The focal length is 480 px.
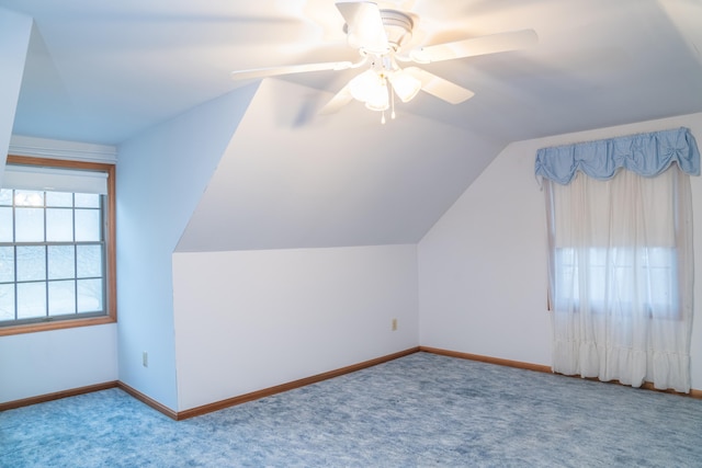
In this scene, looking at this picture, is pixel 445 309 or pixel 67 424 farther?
pixel 445 309

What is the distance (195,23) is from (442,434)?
280cm

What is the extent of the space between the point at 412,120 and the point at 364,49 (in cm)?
178

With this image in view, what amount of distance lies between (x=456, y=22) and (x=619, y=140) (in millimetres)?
2630

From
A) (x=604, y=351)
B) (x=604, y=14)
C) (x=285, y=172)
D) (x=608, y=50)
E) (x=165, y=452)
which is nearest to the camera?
(x=604, y=14)

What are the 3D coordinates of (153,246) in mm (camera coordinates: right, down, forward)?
(-1589, 97, 3818)

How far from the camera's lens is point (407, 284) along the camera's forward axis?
215 inches

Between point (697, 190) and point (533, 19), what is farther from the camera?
point (697, 190)

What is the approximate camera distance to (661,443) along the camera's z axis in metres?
2.95

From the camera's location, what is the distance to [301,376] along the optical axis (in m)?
4.28

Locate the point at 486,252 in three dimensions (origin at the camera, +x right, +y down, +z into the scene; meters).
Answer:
(1.43, 0.20, 5.01)

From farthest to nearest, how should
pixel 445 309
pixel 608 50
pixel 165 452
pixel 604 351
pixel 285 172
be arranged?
1. pixel 445 309
2. pixel 604 351
3. pixel 285 172
4. pixel 165 452
5. pixel 608 50

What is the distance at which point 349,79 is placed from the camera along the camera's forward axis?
288 cm

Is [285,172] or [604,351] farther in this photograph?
[604,351]

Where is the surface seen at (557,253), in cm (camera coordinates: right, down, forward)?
(194, 19, 446)

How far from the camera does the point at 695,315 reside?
3.77 metres

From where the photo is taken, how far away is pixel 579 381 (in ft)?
13.8

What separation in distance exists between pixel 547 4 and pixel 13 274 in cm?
438

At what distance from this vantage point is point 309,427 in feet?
10.8

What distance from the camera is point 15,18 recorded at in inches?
77.2

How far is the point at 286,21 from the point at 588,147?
320cm

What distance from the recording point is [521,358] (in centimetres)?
474

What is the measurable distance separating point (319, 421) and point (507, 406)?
1.43 metres
